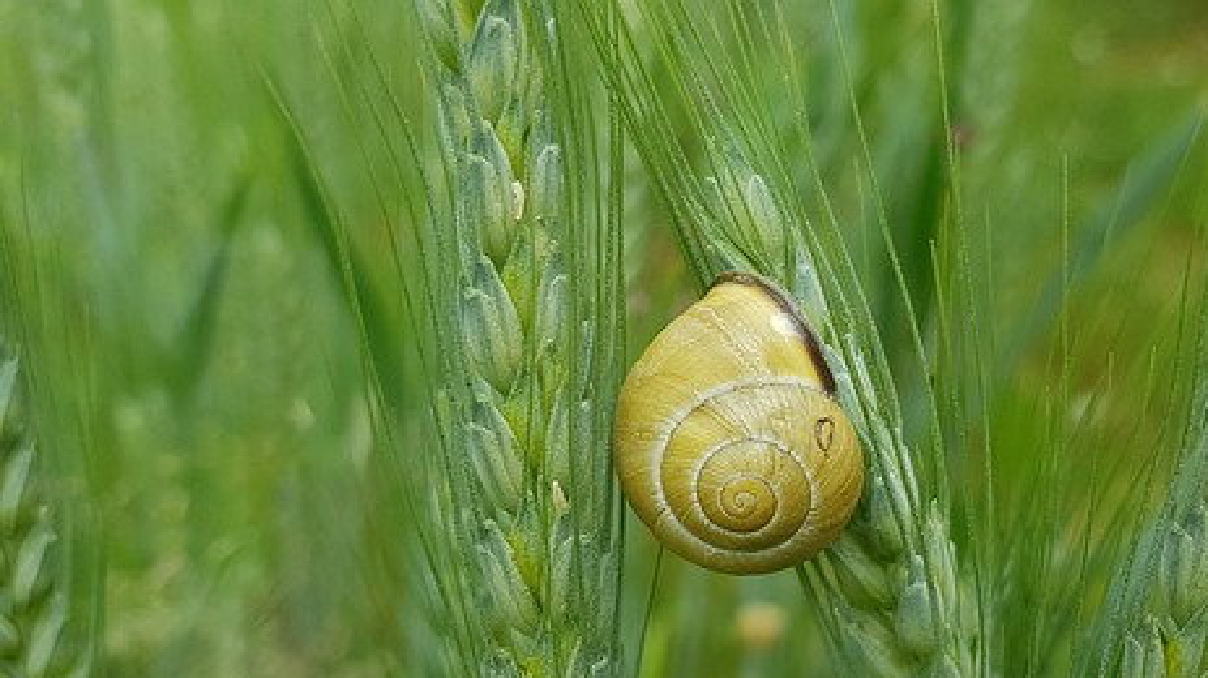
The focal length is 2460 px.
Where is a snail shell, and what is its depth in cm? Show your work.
Pixel: (737, 434)
Endpoints: (716, 282), (757, 572)
Size in the image = √((757 - 716)² + (572 - 282)²) = 293 px
Physical size ≈ 2.2 cm
Distance = focal length × physical size / size in the image = 2460 × 2.2 / 293 = 18.5 cm
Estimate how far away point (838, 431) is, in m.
0.179
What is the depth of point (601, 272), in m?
0.175
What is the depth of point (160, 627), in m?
0.221
